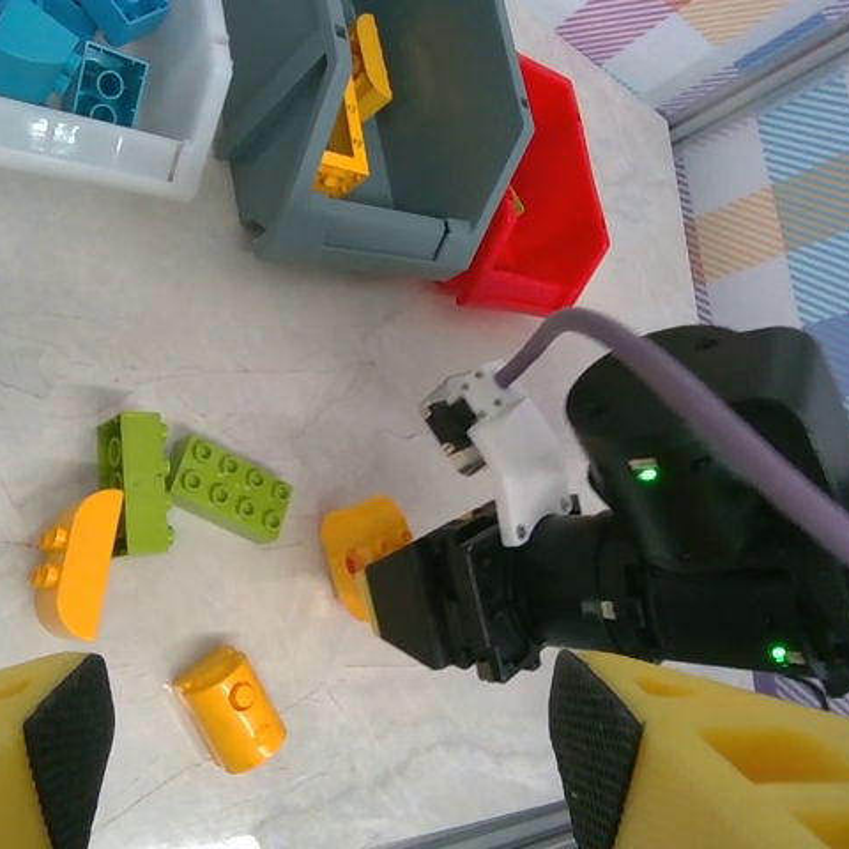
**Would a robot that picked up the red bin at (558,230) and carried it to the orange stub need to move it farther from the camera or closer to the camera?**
closer

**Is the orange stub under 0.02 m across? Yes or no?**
no

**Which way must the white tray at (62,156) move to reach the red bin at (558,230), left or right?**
right

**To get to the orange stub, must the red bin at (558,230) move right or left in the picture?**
left

